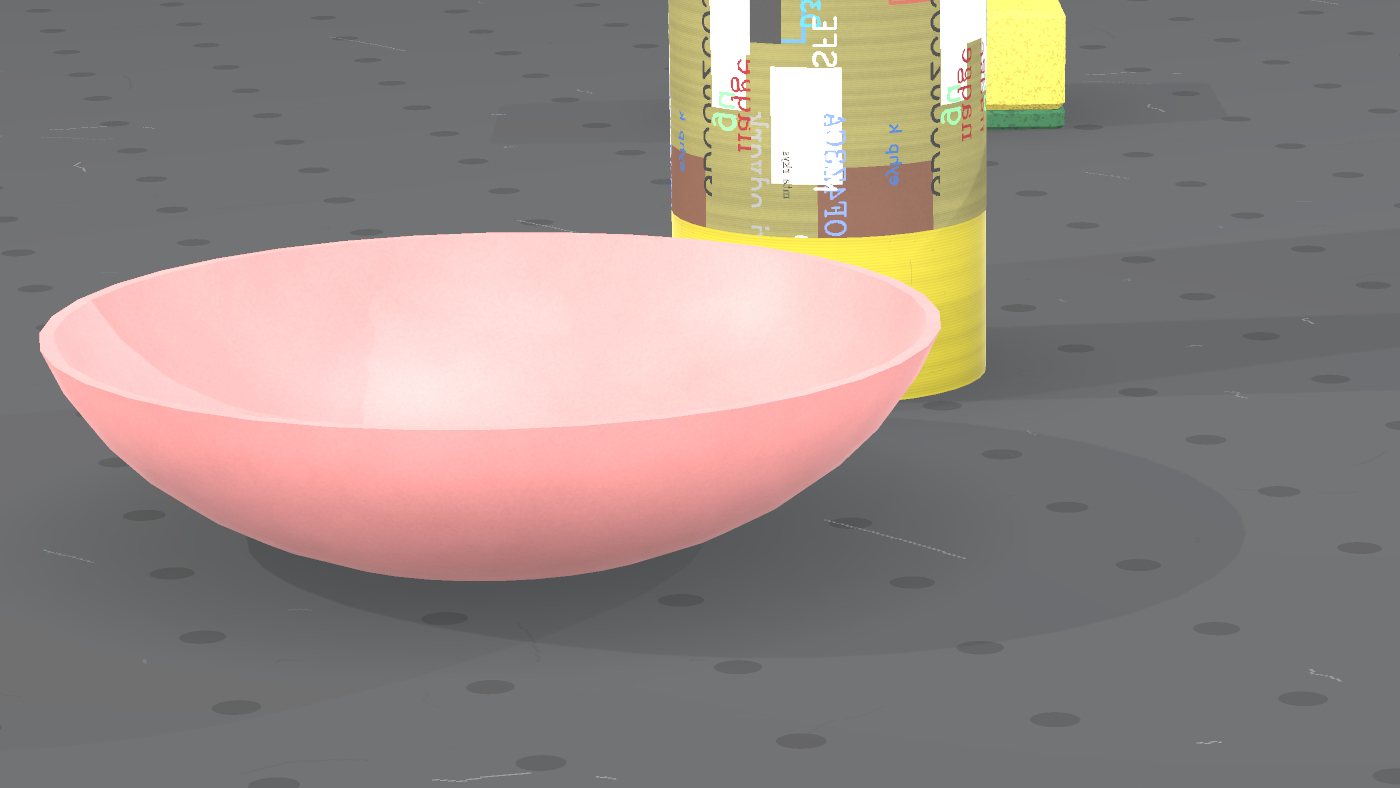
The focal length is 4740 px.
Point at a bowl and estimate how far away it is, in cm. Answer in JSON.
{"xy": [491, 367], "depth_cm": 108.0}
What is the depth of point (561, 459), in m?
0.917
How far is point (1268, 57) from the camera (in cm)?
159.1
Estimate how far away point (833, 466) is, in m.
0.976
